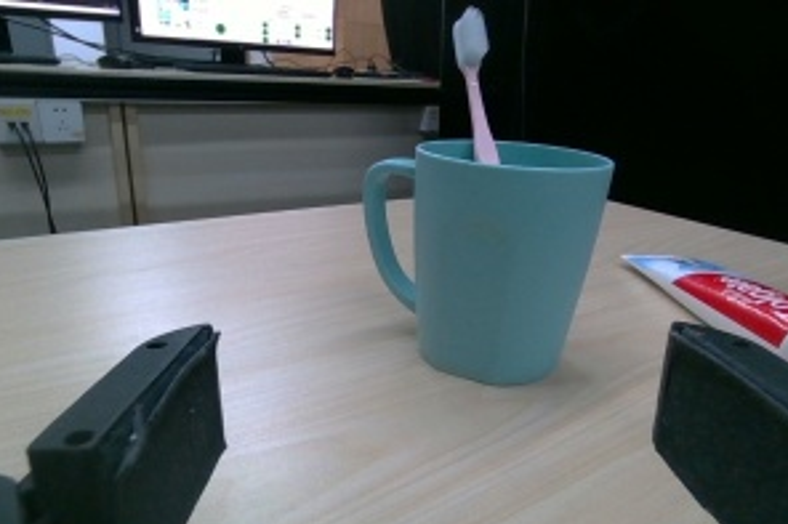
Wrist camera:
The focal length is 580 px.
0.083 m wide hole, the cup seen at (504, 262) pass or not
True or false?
false

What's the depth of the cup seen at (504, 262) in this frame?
About 23.7 cm.

